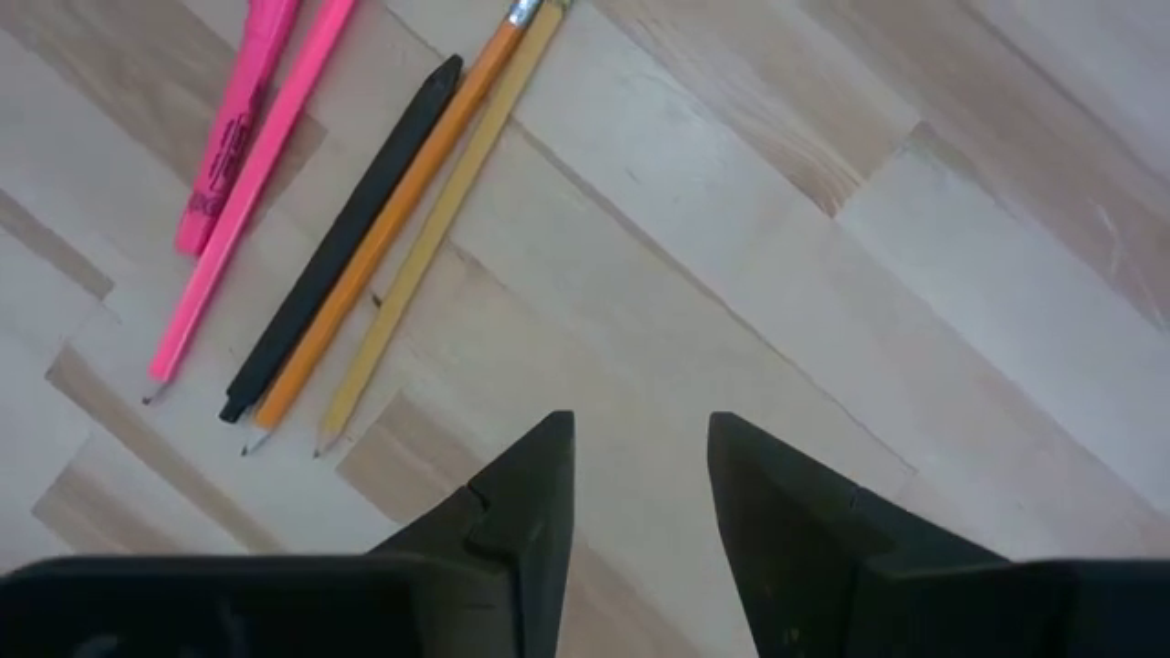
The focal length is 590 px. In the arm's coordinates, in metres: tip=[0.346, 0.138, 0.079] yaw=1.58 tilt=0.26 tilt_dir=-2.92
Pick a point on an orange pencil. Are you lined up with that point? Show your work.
Orange pencil: pixel (498, 52)
Where the gripper would land: (631, 357)
Gap right in the picture ≈ -0.045 m
Gap up in the picture ≈ 0.100 m
Picture right, in the arm's axes = (cos(yaw), sin(yaw)) = (cos(1.58), sin(1.58)) = (-0.009, 1.000)
Picture up, in the arm's axes = (-sin(yaw), cos(yaw)) = (-1.000, -0.009)
Move = gap right × picture right + gap up × picture up = -0.045 × (-0.009, 1.000) + 0.100 × (-1.000, -0.009) = (-0.100, -0.046) m
New position = tip + move = (0.346, 0.138) + (-0.100, -0.046) = (0.246, 0.092) m
Distance to move = √((-0.100)² + (-0.046)²) = 0.110 m
Lined up (within 0.02 m)? 0.110 ≥ 0.02, so no
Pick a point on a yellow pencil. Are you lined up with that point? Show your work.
Yellow pencil: pixel (425, 240)
Where the gripper would land: (631, 357)
Gap right in the picture ≈ -0.071 m
Gap up in the picture ≈ 0.040 m
Picture right, in the arm's axes = (cos(yaw), sin(yaw)) = (cos(1.58), sin(1.58)) = (-0.009, 1.000)
Picture up, in the arm's axes = (-sin(yaw), cos(yaw)) = (-1.000, -0.009)
Move = gap right × picture right + gap up × picture up = -0.071 × (-0.009, 1.000) + 0.040 × (-1.000, -0.009) = (-0.039, -0.071) m
New position = tip + move = (0.346, 0.138) + (-0.039, -0.071) = (0.307, 0.067) m
Distance to move = √((-0.039)² + (-0.071)²) = 0.081 m
Lined up (within 0.02 m)? 0.081 ≥ 0.02, so no
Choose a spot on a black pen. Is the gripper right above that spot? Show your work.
Black pen: pixel (322, 271)
Where the gripper would land: (631, 357)
Gap right in the picture ≈ -0.105 m
Gap up in the picture ≈ 0.029 m
Picture right, in the arm's axes = (cos(yaw), sin(yaw)) = (cos(1.58), sin(1.58)) = (-0.009, 1.000)
Picture up, in the arm's axes = (-sin(yaw), cos(yaw)) = (-1.000, -0.009)
Move = gap right × picture right + gap up × picture up = -0.105 × (-0.009, 1.000) + 0.029 × (-1.000, -0.009) = (-0.028, -0.105) m
New position = tip + move = (0.346, 0.138) + (-0.028, -0.105) = (0.318, 0.033) m
Distance to move = √((-0.028)² + (-0.105)²) = 0.109 m
Lined up (within 0.02 m)? 0.109 ≥ 0.02, so no
